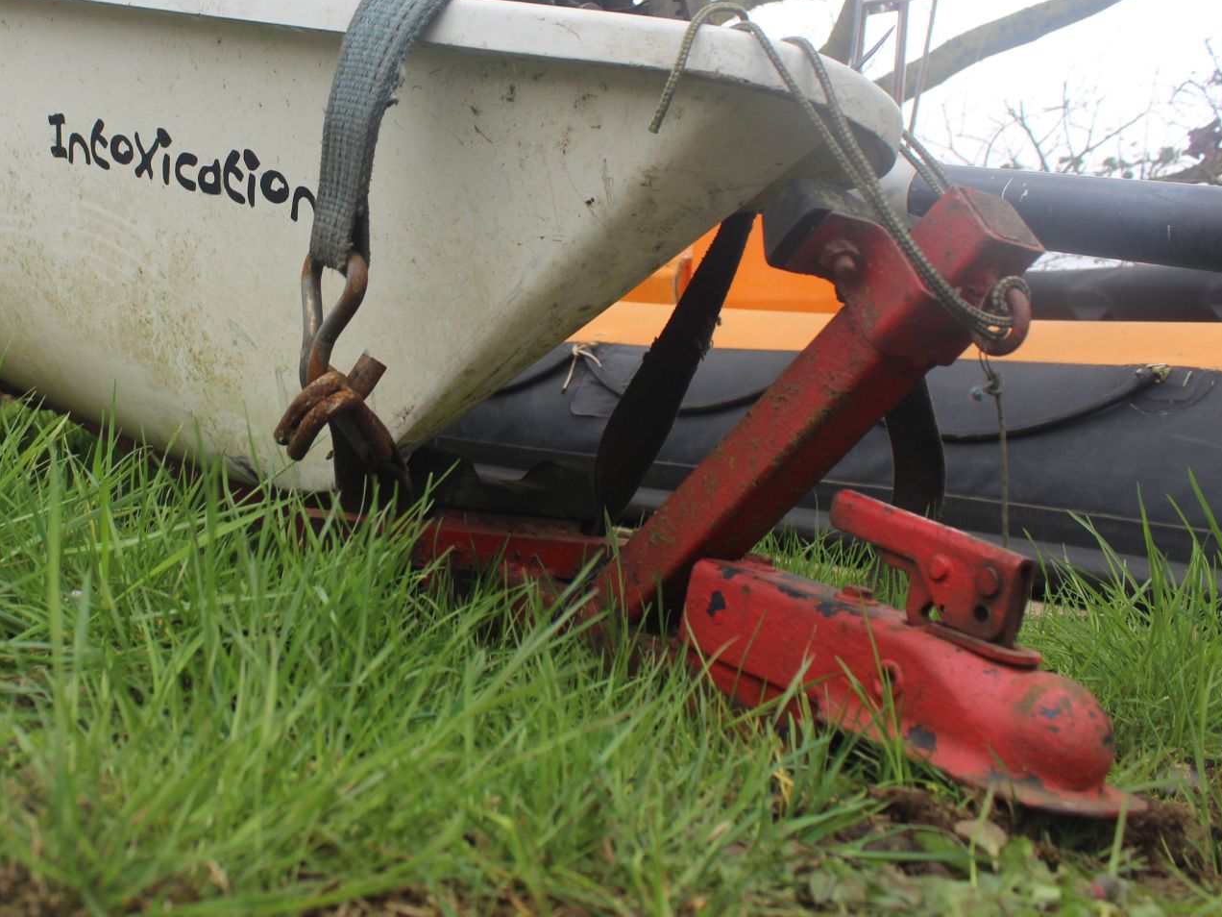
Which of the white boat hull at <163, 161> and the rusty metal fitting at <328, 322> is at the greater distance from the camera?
white boat hull

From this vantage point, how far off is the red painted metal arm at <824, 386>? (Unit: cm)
139.0

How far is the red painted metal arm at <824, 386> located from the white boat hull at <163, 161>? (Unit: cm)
67.3

